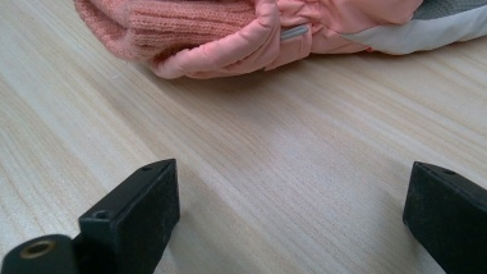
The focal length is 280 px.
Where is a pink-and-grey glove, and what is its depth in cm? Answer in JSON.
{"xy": [201, 39], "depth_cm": 9.0}
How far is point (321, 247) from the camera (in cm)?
9.5
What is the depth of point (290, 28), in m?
0.104
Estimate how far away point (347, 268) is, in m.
0.092
